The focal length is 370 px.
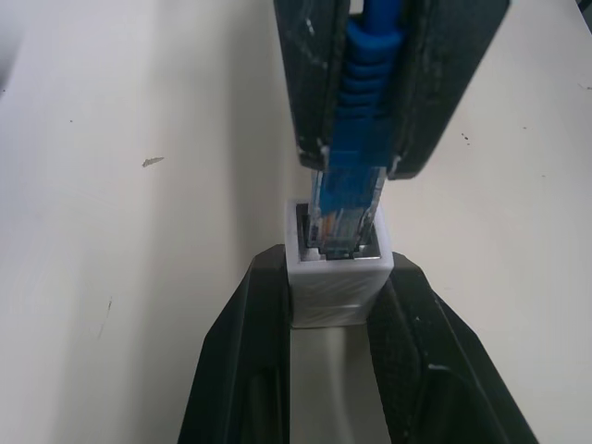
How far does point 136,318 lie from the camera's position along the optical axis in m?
0.101

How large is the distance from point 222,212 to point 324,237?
53 millimetres

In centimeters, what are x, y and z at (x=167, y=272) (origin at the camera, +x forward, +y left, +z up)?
(10.7, 3.8, -1.4)

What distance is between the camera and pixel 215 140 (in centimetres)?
12.8

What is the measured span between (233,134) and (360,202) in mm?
79

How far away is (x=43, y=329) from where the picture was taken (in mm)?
99

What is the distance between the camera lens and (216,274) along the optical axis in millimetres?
106

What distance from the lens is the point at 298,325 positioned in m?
0.093

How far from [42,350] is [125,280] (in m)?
0.027

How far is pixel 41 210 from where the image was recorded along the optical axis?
0.378 ft

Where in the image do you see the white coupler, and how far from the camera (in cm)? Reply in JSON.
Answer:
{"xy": [339, 268], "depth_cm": 7.2}

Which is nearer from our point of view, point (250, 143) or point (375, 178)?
point (375, 178)

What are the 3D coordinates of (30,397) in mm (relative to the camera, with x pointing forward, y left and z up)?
(92, 68, -45)

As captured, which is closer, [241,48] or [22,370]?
[22,370]

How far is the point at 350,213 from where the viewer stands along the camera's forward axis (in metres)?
0.065

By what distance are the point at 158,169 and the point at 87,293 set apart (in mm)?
45

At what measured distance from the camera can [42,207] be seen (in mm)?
116

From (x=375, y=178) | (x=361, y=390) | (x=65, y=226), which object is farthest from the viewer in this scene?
(x=65, y=226)
